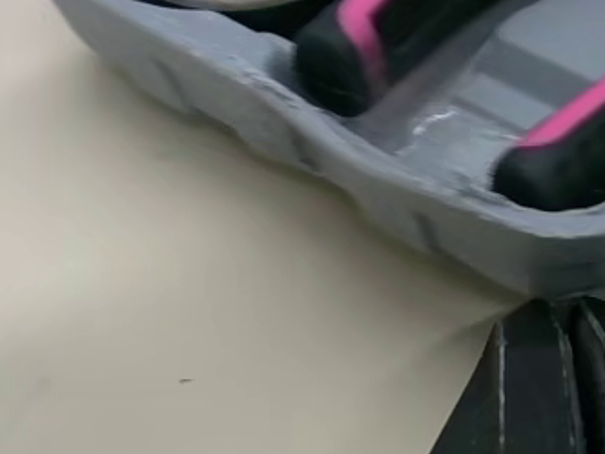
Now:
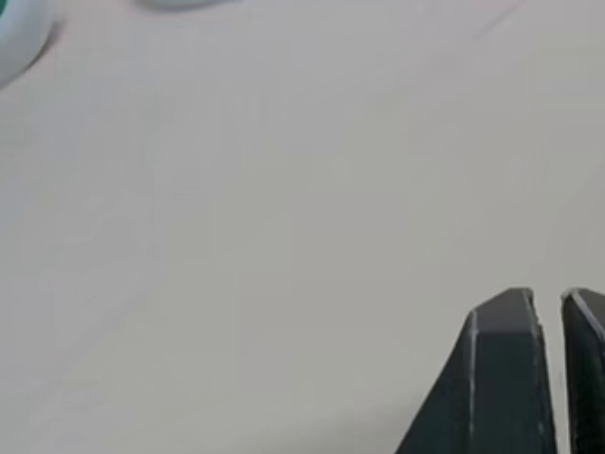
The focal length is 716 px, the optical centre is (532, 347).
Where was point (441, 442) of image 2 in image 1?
on the gripper
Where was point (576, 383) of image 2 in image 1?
on the gripper
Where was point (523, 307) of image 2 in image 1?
on the gripper
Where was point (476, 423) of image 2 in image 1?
on the gripper
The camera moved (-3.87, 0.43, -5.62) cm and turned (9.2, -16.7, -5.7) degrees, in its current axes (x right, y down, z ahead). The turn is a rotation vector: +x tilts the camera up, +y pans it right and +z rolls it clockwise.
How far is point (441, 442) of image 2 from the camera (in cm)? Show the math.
Match in image 1: it moves with the camera, so can't triangulate
Depth ≈ 6.6 cm
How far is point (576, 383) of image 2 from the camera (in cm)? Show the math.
Match in image 1: it moves with the camera, so can't triangulate
Depth ≈ 8.1 cm
